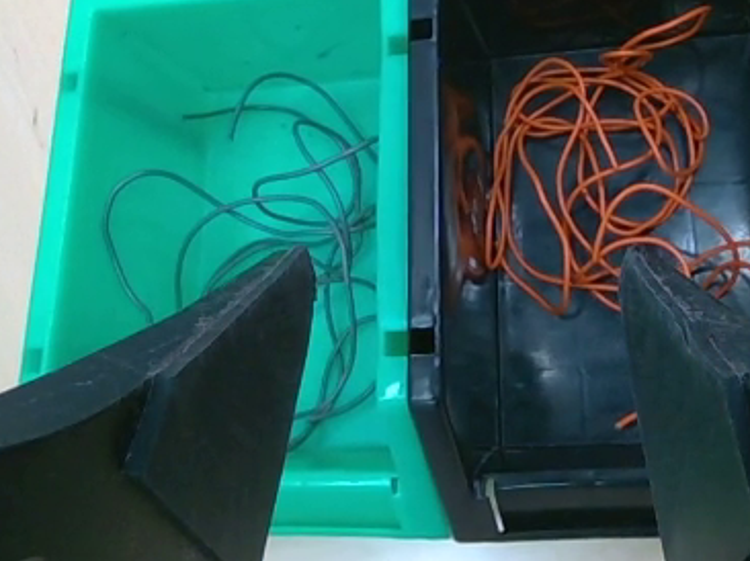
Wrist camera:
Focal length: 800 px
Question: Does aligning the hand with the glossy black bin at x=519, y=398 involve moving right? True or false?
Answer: True.

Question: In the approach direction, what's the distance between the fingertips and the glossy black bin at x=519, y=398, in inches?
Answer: 1.3 in.

